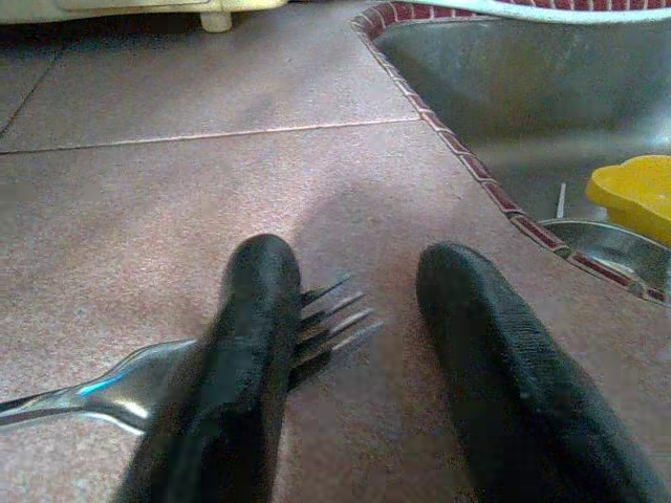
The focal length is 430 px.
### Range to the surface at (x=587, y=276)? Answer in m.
It's about 0.120 m away.

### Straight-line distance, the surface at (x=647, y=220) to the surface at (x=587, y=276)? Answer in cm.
The distance is about 27.6 cm.

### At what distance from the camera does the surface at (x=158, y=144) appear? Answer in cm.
Close to 17.3 cm.

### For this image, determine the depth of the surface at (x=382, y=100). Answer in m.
0.214 m or so.

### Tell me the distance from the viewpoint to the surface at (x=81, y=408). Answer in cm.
Around 9.2 cm.

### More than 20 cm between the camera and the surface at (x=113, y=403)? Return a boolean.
false

